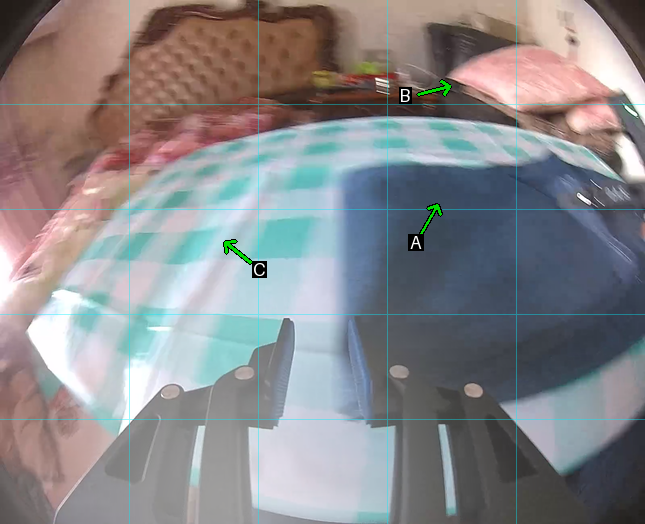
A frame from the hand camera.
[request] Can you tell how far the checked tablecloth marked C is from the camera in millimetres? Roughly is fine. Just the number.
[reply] 235
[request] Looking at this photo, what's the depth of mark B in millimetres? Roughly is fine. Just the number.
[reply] 854
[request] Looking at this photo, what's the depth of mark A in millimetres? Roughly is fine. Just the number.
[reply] 183
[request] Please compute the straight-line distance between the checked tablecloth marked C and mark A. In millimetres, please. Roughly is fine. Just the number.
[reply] 199
